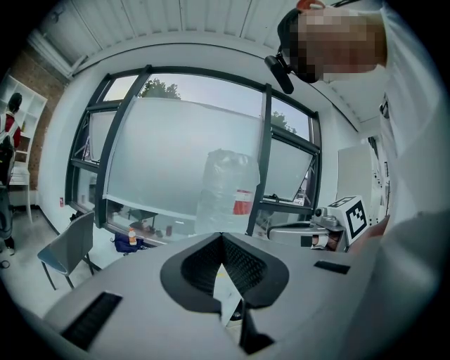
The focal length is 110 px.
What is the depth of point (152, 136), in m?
0.954
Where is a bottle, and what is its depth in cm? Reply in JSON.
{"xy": [228, 190], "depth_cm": 41.2}
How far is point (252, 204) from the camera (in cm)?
46.0
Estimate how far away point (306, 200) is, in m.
1.297
